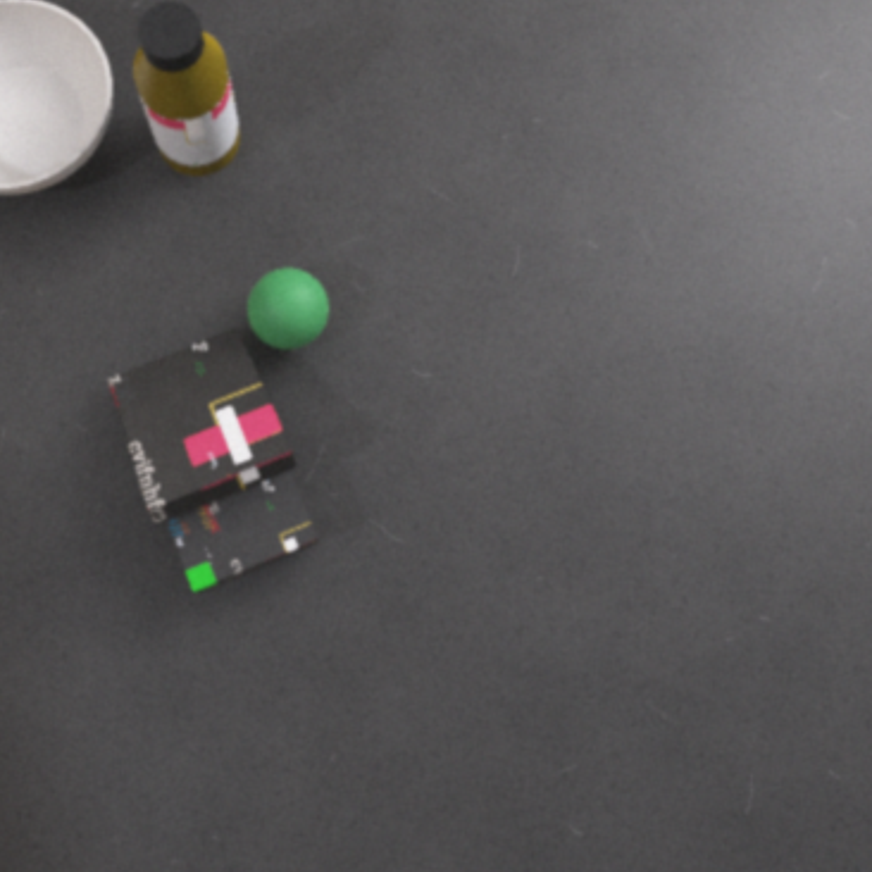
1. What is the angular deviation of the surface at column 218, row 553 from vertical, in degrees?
90
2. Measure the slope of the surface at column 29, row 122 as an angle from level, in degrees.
0
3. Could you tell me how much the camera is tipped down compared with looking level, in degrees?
78
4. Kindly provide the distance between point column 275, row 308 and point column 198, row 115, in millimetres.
105
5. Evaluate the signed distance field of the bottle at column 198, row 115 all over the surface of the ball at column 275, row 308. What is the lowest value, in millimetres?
76
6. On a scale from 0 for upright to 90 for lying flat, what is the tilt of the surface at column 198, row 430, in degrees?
64
